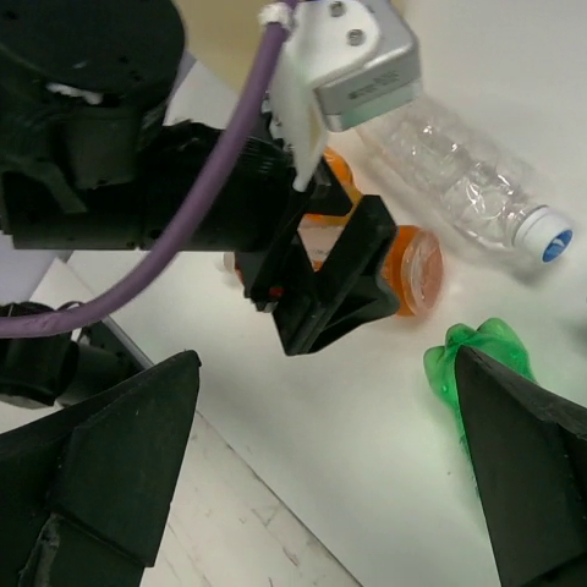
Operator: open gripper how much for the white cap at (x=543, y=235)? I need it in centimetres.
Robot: Around 3.1 cm, I'd say.
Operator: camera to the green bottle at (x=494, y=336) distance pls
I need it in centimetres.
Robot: It's about 28.5 cm away.
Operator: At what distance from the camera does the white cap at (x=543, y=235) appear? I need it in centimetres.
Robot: It's about 28.9 cm away.
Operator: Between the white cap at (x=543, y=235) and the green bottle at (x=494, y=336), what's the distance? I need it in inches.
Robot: The distance is about 2.7 in.
